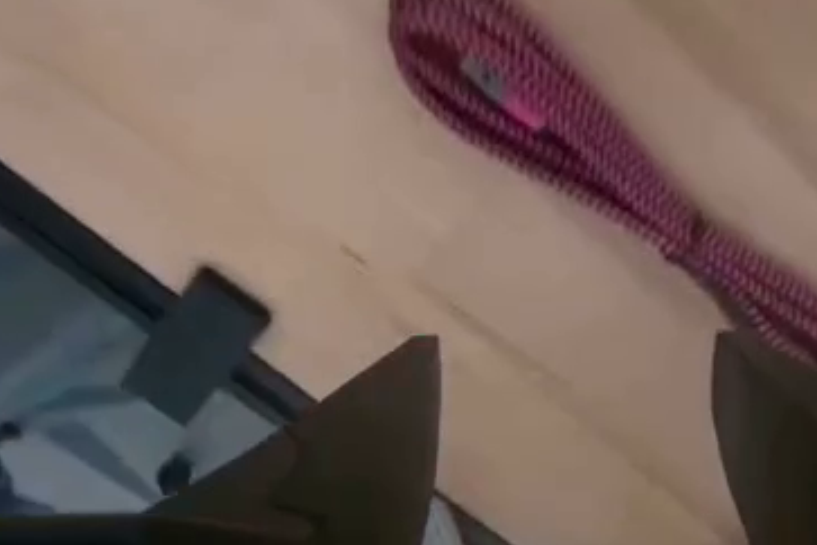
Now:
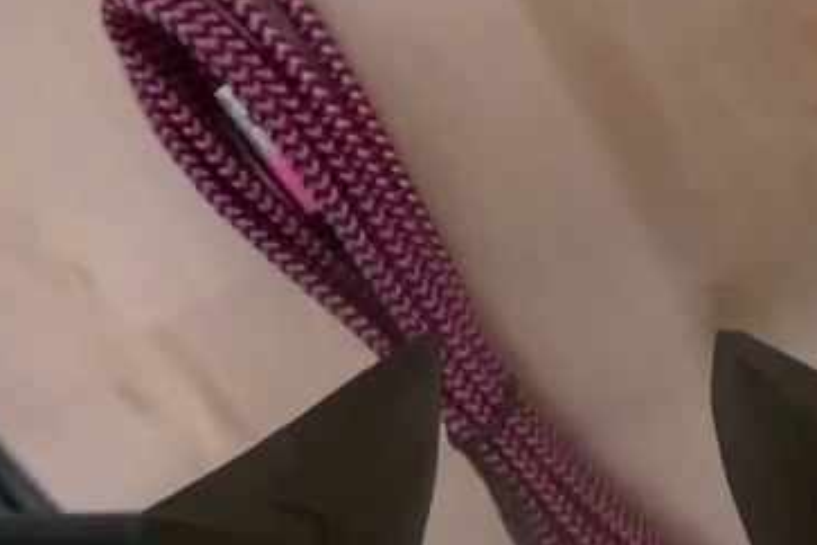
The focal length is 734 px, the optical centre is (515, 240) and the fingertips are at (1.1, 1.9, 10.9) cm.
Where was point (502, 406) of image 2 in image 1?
[696, 231]
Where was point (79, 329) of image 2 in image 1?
[354, 294]
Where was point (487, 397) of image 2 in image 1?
[684, 226]
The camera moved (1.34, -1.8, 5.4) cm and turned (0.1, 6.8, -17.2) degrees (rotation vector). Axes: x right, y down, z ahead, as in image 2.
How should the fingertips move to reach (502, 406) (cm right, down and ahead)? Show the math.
Same point in image 1: (696, 231)
Lens distortion: small
Without the rotation = (696, 231) rotated by (-0.1, -6.8, 17.2) degrees = (602, 272)
Disparity in y = 272 - 406 = -134 px
Pixels from centre = 272 - 240 = 32 px
Depth = (focal length * move down - pixels from centre * move ahead) / disparity = (734 * (-1.8) - 32 * 5.4) / (-134) = (-1321.2 - 172.8) / (-134) = -1494 / (-134) = 11.1 cm
Right of the camera = (x - centre x) * depth / focal length = (502 - 515) * 11.1 / 734 = -0.2 cm
Down from the camera = (y - centre y) * depth / focal length = (406 - 240) * 11.1 / 734 = 2.5 cm
Offset = (right, down, depth) - fingertips = (-0.2, 2.5, 11.1) - (1.1, 1.9, 10.9) = (-1.3, 0.6, 0.2) cm
Between the fingers? yes
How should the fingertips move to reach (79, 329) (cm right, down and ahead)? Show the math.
Same point in image 1: (354, 294)
Lens distortion: small
Without the rotation = (354, 294) rotated by (-0.1, -6.8, 17.2) degrees = (252, 232)
Disparity in x = 252 - 79 = 173 px
Pixels from centre = 252 - 515 = -263 px
Depth = (focal length * move right - pixels from centre * move ahead) / disparity = (734 * 1.34 - (-263) * 5.4) / 173 = (983.56 - (-1420.2)) / 173 = 2403.76 / 173 = 13.9 cm
Right of the camera = (x - centre x) * depth / focal length = (79 - 515) * 13.9 / 734 = -8.3 cm
Down from the camera = (y - centre y) * depth / focal length = (329 - 240) * 13.9 / 734 = 1.7 cm
Offset = (right, down, depth) - fingertips = (-8.3, 1.7, 13.9) - (1.1, 1.9, 10.9) = (-9.4, -0.2, 3.0) cm
Between the fingers? no
